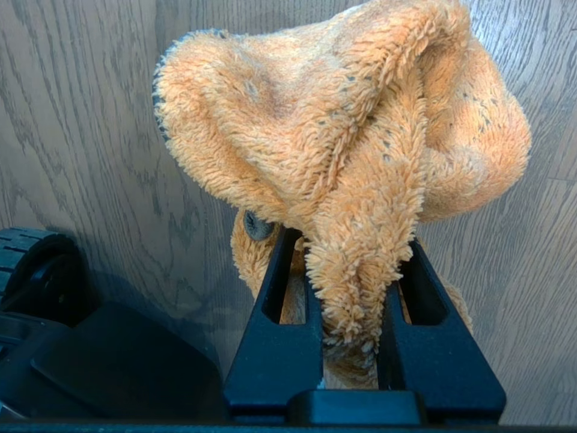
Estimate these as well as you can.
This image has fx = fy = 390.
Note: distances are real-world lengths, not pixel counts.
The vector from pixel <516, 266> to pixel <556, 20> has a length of 26 cm.
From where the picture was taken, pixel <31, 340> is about 32 cm away.
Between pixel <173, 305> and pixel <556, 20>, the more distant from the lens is pixel <173, 305>.
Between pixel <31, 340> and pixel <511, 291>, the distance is 50 cm.
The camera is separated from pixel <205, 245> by 47 cm.
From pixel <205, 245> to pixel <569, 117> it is 41 cm.
